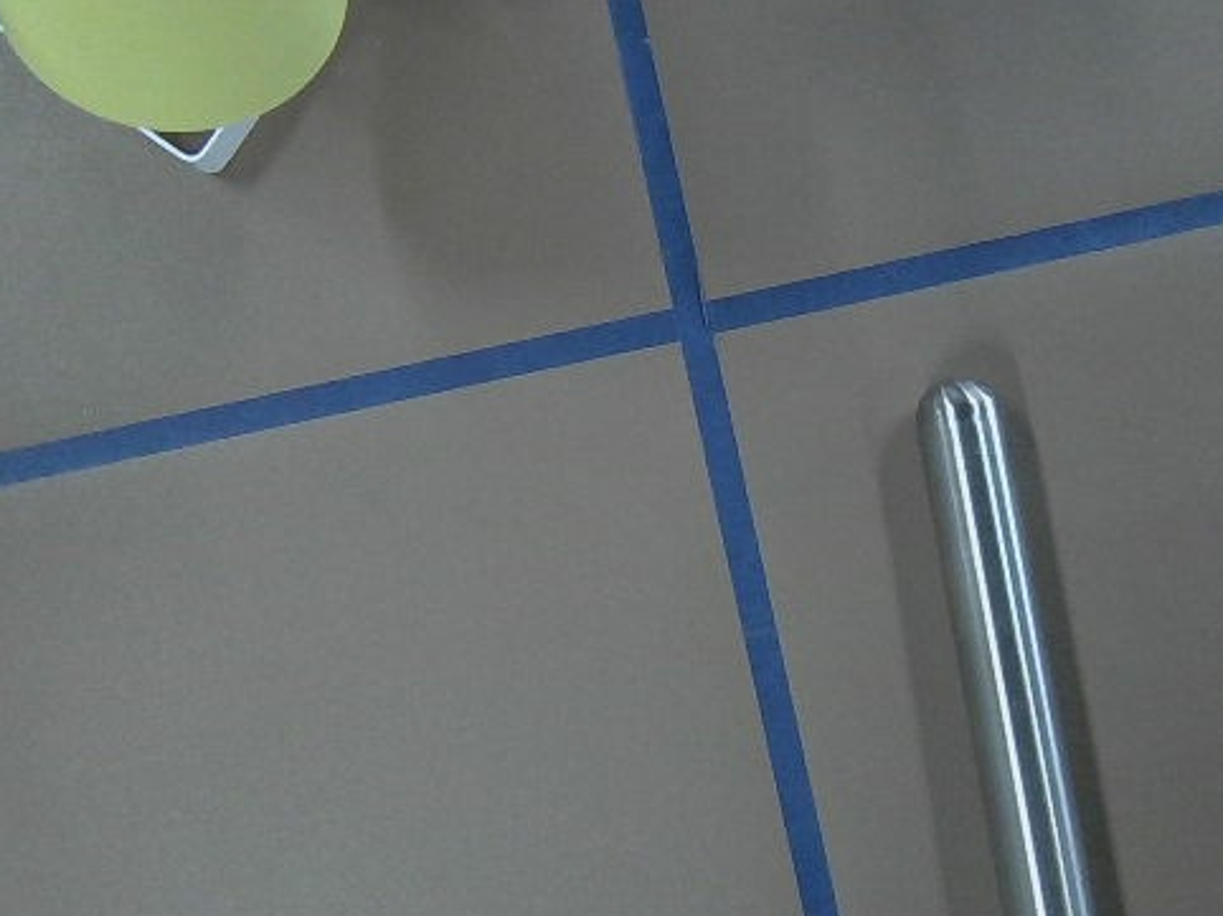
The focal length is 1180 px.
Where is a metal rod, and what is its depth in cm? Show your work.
Position in the image: (1041, 874)
Edge pixels: (969, 705), (1052, 690)
Size in pixels = √((1052 − 969)² + (705 − 690)²) = 84 px
True size ≈ 2.3 cm
Depth = focal length × true size / size in pixels = 1180 × 2.3 / 84 = 32.3 cm
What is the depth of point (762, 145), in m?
0.35
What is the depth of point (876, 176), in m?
0.35
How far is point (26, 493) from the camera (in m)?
0.34
